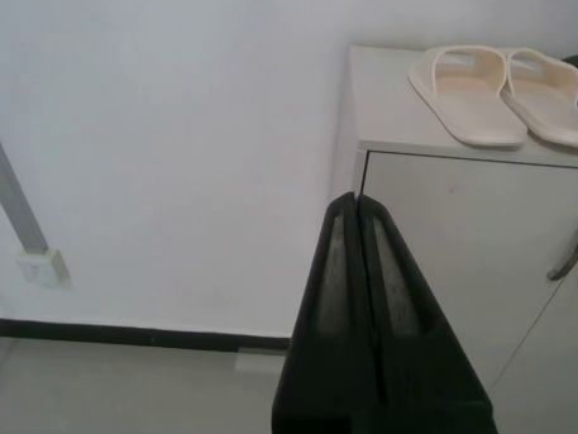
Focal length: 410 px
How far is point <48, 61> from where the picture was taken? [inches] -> That's 23.1 inches.
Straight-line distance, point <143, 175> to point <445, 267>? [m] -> About 0.498 metres, straight-line.
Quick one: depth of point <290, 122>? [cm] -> 61.5 centimetres.
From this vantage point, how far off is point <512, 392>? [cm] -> 56.7 centimetres or so.
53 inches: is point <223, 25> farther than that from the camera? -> No
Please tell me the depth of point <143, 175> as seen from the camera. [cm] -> I'd estimate 68.7 centimetres.
